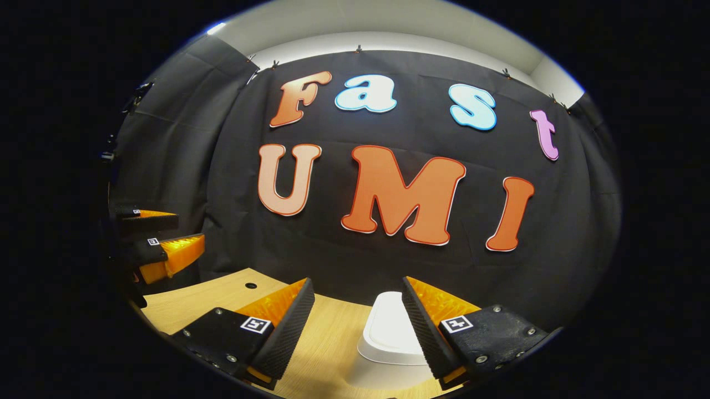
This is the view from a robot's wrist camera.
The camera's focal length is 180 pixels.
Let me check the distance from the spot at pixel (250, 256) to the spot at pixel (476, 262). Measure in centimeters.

Around 103 cm.

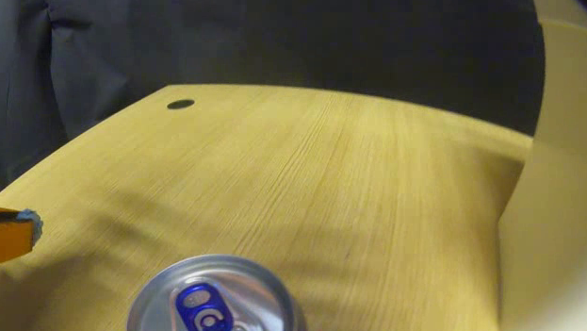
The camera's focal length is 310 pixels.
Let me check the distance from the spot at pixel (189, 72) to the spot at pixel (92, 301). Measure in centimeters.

Around 65 cm.

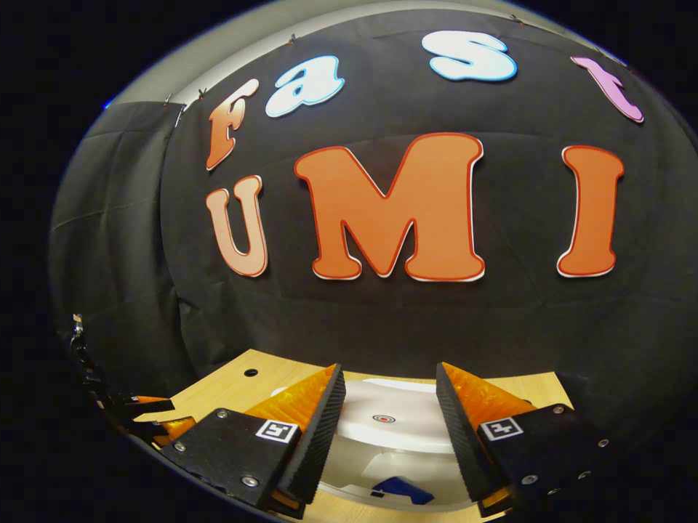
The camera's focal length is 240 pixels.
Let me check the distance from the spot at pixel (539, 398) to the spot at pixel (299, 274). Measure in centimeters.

Around 74 cm.

